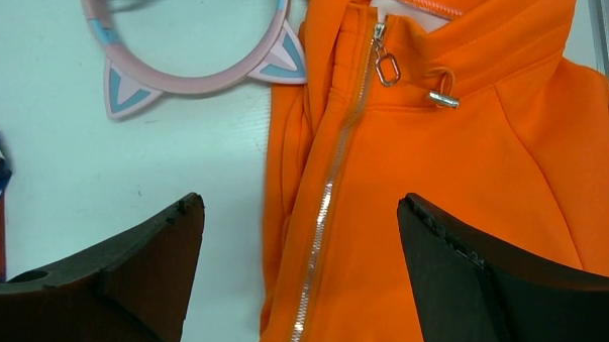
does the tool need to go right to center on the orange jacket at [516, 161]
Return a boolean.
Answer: True
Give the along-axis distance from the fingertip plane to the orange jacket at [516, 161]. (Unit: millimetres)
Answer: 100 mm along the approach axis.
